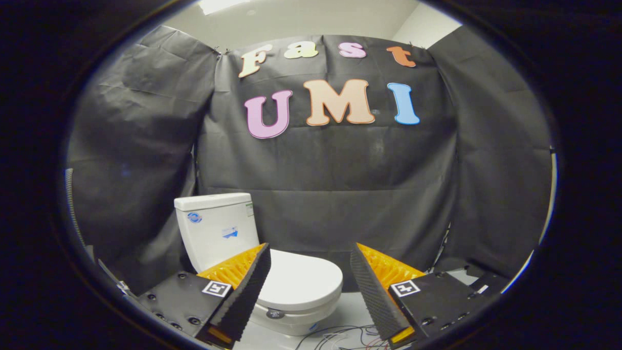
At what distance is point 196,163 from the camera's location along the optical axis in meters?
0.865

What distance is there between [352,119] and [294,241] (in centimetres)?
76.4

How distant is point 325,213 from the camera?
79.3 cm

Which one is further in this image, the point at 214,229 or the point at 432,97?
the point at 432,97

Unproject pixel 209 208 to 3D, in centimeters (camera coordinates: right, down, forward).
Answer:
(-35.0, 12.8, 49.3)

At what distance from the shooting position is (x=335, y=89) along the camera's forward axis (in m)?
0.741

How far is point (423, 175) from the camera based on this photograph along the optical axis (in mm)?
726

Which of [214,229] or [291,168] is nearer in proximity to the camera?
[214,229]

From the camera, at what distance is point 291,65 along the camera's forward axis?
77.1 centimetres

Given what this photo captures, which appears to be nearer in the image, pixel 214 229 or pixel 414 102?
pixel 214 229

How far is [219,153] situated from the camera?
0.863 meters

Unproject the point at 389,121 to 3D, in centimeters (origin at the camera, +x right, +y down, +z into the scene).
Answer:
(38.4, -31.1, 72.6)

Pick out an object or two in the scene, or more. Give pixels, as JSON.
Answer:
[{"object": "toilet", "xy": [296, 279]}]

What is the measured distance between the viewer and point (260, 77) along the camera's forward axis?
813mm

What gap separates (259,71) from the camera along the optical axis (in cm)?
80.9

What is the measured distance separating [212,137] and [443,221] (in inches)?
58.28

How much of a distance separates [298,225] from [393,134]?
706mm

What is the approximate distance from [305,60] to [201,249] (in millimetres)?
1162
